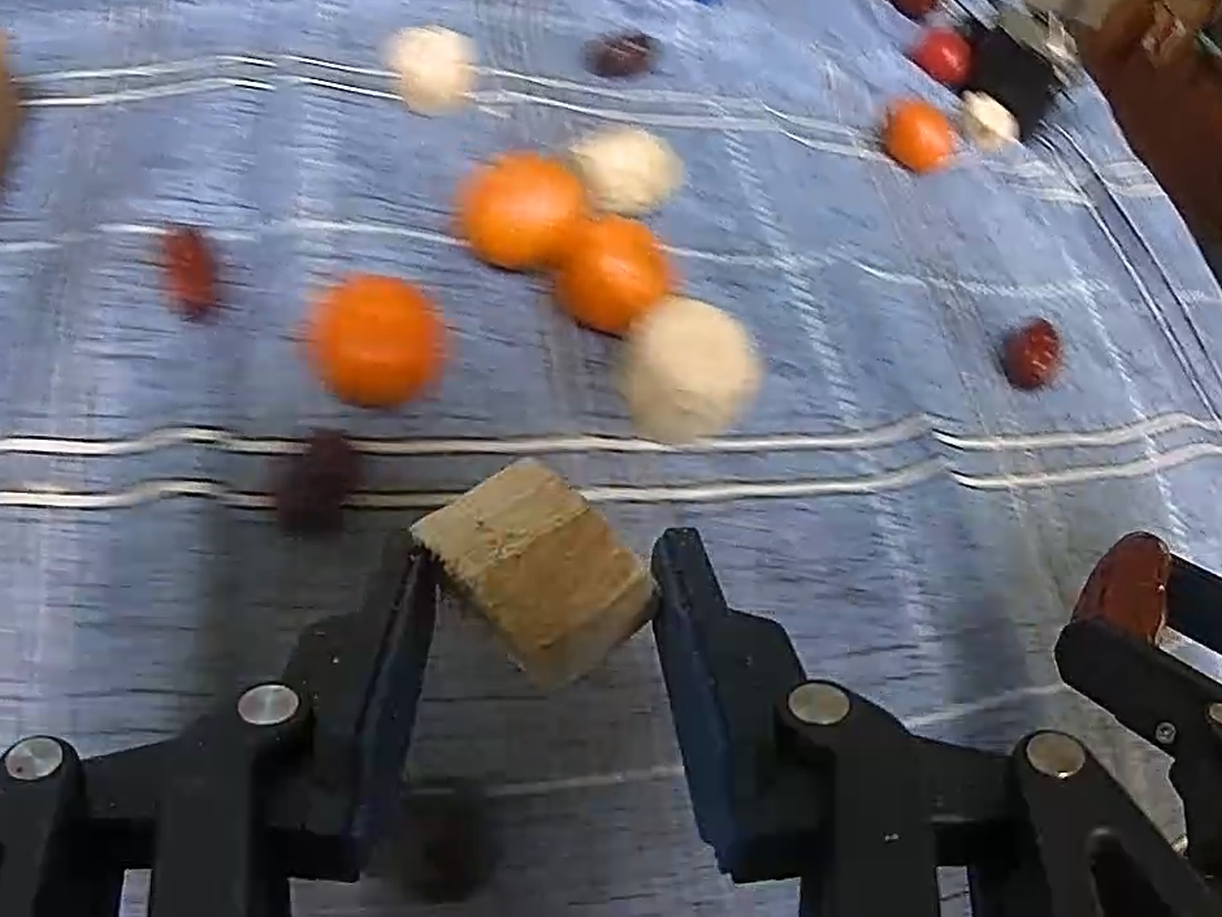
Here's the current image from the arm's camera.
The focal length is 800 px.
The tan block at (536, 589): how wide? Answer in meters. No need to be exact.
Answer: About 0.02 meters.
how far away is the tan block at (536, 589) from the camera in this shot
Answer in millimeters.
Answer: About 101 millimeters.
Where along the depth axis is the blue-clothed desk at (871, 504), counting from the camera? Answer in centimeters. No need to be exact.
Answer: About 22 centimeters.
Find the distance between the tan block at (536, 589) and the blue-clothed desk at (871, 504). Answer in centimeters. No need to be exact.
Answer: About 15 centimeters.
